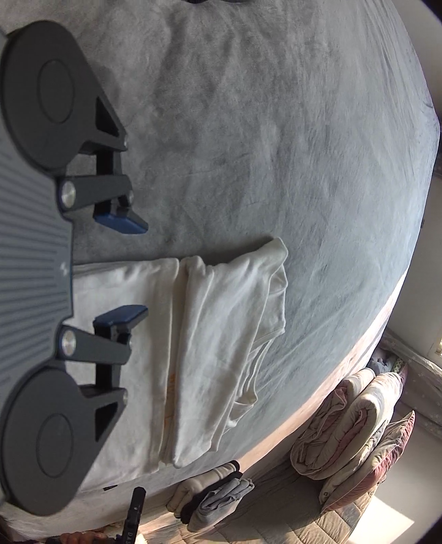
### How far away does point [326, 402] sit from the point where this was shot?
33.3 inches

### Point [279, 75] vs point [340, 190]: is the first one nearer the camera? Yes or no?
Yes

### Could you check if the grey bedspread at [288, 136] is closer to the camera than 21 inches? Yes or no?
Yes

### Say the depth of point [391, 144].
16.5 inches

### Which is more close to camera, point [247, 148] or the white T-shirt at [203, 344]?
Point [247, 148]

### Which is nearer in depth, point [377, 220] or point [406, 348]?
Point [377, 220]

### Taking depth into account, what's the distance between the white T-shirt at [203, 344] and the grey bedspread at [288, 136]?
9.3 inches

